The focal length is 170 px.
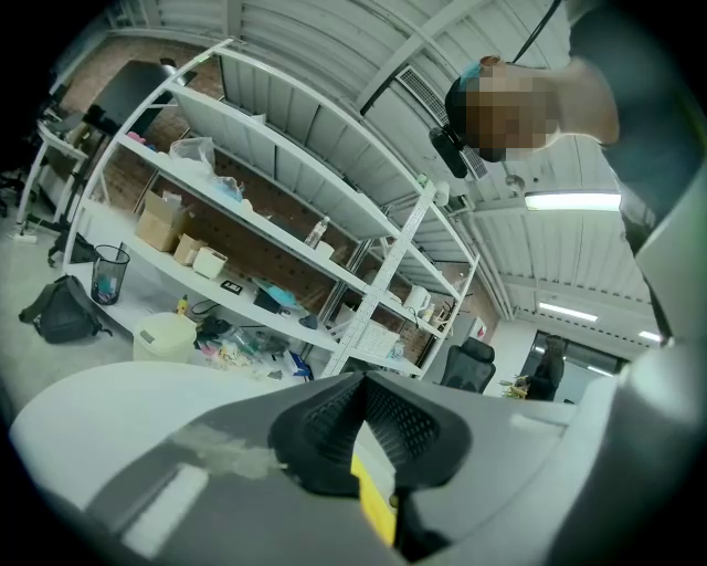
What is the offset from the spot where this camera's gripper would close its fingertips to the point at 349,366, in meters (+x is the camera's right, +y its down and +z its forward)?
(-0.084, 0.609, 1.194)

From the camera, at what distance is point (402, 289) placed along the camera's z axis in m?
1.998

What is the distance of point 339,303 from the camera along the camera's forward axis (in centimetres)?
156.2

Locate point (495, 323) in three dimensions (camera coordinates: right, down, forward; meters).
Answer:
(3.857, 1.034, 3.881)

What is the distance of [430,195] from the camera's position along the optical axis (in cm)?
114.4

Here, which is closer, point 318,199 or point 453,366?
point 318,199

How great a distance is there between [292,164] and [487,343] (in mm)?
5546

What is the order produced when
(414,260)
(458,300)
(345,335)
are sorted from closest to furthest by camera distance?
(345,335) → (414,260) → (458,300)

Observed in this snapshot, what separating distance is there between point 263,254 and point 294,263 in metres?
0.272

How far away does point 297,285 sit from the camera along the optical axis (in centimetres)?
143.7

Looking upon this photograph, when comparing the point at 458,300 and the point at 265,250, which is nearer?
the point at 265,250

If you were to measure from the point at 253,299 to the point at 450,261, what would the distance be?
6.569ft

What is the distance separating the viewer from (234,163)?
1003 mm

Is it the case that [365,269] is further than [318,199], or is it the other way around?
[365,269]

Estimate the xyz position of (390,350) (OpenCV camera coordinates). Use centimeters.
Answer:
(25.7, 52.1, 128.9)

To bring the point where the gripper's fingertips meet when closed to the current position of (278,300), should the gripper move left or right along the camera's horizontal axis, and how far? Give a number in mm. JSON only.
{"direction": "left", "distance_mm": 441}

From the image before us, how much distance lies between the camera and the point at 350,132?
879 mm

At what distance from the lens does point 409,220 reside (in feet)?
3.588

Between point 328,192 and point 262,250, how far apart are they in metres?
0.723

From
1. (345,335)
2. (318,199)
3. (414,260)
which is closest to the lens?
(345,335)

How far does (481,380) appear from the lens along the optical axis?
1214mm

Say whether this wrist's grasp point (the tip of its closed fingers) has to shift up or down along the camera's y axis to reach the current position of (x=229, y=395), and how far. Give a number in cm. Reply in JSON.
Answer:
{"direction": "down", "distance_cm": 50.6}

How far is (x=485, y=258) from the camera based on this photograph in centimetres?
236.2

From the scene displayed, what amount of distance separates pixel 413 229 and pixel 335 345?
37.41 inches

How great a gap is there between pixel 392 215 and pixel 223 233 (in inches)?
61.59

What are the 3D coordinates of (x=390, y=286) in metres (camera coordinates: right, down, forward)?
(0.367, 0.001, 1.906)

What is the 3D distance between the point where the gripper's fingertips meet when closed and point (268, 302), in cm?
90.8
